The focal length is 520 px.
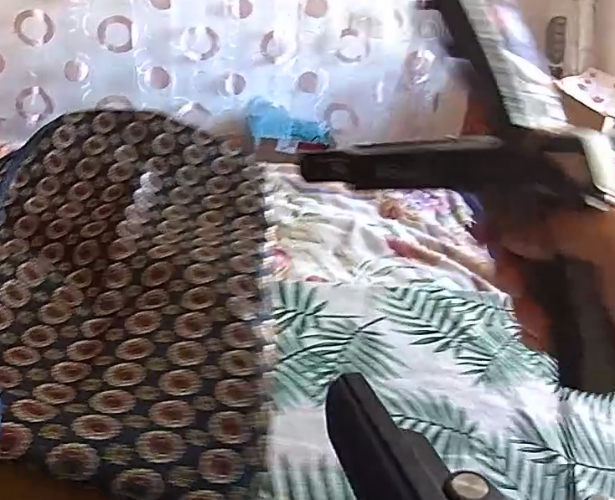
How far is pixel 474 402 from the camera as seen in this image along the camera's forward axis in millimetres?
338

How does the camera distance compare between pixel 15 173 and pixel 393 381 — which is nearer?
pixel 15 173

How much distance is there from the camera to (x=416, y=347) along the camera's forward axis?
381mm

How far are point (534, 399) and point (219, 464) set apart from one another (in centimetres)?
28.1

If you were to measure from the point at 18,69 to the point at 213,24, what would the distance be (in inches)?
29.94

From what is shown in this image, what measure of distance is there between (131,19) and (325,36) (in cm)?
75.2

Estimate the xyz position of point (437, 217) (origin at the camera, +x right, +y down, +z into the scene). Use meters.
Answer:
(0.353, -0.085, 1.364)

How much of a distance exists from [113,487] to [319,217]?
1085 mm

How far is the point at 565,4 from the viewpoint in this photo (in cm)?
193.6

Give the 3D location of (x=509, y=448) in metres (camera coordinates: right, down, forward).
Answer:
(0.139, 0.124, 0.304)

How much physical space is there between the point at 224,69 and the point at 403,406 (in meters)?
1.797

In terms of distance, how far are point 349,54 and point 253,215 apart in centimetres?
184.3

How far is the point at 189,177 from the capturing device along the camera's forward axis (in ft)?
1.071

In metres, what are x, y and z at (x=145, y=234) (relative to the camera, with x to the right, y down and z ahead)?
(-0.087, -0.008, 0.270)

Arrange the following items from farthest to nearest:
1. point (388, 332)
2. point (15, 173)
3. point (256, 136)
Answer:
point (256, 136), point (388, 332), point (15, 173)

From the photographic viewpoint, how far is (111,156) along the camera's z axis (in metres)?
0.312

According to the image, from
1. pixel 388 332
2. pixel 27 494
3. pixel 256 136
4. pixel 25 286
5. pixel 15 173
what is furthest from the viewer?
pixel 256 136

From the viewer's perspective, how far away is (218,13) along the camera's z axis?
5.856 feet

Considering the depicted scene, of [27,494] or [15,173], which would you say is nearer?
[27,494]

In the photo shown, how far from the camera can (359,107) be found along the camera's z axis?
2.097m

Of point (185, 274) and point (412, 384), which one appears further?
point (412, 384)

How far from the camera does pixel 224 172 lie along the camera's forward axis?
1.135 ft

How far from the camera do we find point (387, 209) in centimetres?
132.7
